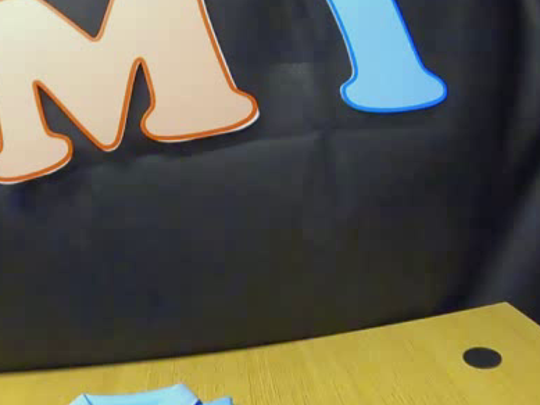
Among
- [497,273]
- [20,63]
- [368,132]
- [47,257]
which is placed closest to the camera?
[20,63]

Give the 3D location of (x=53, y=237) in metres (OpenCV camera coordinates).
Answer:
(-0.276, 0.045, 0.521)

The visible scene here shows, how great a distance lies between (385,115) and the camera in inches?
23.39

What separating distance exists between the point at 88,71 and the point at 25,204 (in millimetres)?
211

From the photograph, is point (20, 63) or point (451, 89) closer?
point (20, 63)

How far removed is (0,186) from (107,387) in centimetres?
33.9

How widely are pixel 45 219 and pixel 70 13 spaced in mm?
321

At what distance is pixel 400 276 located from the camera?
63.5cm

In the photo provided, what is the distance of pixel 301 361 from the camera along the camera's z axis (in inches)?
21.73

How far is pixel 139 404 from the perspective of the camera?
467mm

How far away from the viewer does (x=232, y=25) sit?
1.800ft

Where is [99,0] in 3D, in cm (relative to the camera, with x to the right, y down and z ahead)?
(-19.5, -31.8, 50.7)

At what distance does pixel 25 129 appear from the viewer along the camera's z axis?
18.99 inches

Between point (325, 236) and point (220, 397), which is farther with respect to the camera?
point (325, 236)

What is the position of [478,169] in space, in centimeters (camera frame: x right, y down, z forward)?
(32.9, -7.3, 64.3)

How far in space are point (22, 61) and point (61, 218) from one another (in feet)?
0.796

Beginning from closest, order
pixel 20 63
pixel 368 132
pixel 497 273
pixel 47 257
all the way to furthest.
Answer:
pixel 20 63 → pixel 47 257 → pixel 368 132 → pixel 497 273

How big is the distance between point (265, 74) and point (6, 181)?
365 millimetres

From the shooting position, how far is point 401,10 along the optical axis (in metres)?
0.596

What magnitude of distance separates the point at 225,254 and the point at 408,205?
0.273 metres

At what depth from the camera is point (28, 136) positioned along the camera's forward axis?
48.5 centimetres

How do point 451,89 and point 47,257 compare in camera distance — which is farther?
point 451,89

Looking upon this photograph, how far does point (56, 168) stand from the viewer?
0.499 metres
